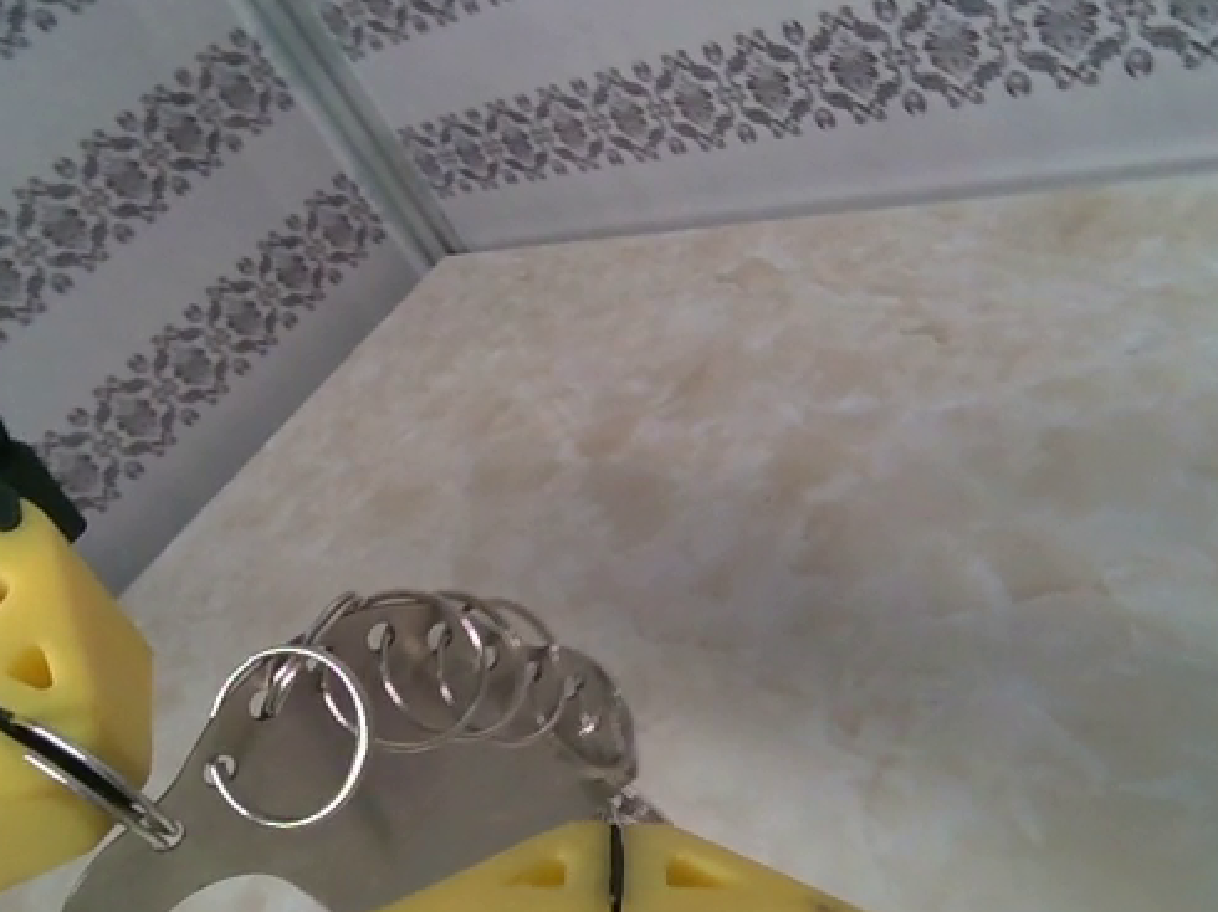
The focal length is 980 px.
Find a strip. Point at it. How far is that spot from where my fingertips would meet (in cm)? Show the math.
Where the fingertips would meet: at (621, 876), depth ≈ 9.3 cm
Strip: at (142, 408), depth ≈ 75.1 cm
Ahead = object depth - fingertip depth = 75.1 - 9.3 = 65.8 cm
Right of the fingertips ≈ -36.5 cm
Down from the fingertips ≈ -11.1 cm
Distance = √(ahead² + right² + down²) = √(65.8² + (-36.5)² + (-11.1)²) = 76.1 cm
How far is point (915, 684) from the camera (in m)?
0.34
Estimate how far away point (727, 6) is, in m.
0.58
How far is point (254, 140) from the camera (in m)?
0.79
